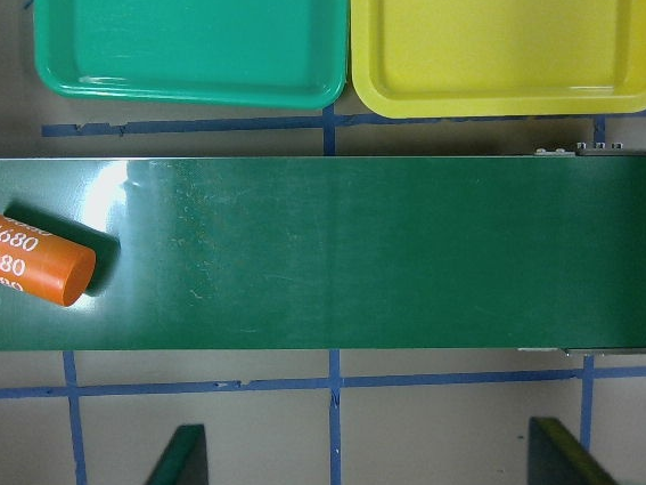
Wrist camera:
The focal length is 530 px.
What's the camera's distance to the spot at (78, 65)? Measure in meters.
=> I'd say 0.447 m.
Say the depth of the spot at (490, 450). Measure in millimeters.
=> 505 mm, roughly.
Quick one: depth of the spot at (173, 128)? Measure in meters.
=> The spot at (173, 128) sits about 0.459 m away.
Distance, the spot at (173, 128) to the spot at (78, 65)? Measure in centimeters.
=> It's about 9.3 cm.
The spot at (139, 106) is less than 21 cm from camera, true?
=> No
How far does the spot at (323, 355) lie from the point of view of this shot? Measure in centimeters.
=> Depth: 49.0 cm.
